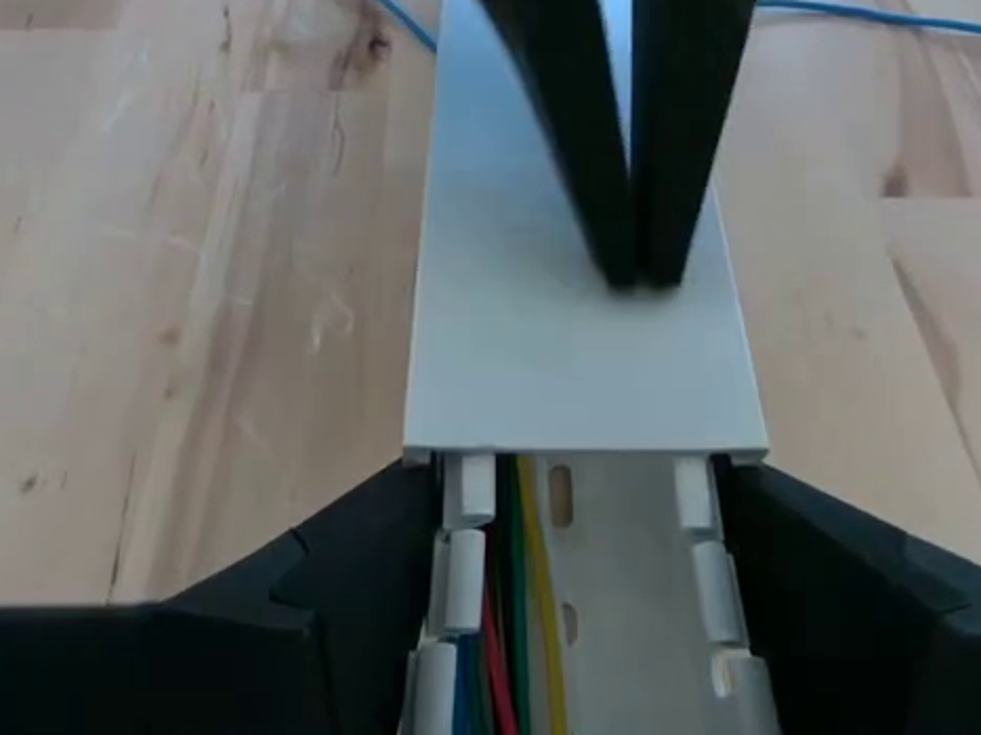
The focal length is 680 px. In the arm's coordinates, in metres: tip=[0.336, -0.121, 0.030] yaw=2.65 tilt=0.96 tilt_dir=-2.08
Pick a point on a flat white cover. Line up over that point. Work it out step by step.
Flat white cover: at (547, 345)
Spot straight below the gripper: (573, 489)
Offset right in the image: about -0.004 m
Offset up in the image: about 0.018 m
Image right, in the arm's axes = (cos(yaw), sin(yaw)) = (cos(2.65), sin(2.65)) = (-0.882, 0.472)
Image up, in the arm's axes = (-sin(yaw), cos(yaw)) = (-0.472, -0.882)
Move = offset right * image right + offset up * image up = -0.004 * (-0.882, 0.472) + 0.018 * (-0.472, -0.882) = (-0.005, -0.018) m
Goal = tip + move = (0.336, -0.121) + (-0.005, -0.018) = (0.331, -0.139) m
Length of the move = sqrt((-0.005)^2 + (-0.018)^2) = 0.019 m
Lined up before moving (within 0.02 m)? 0.019 < 0.02, so yes
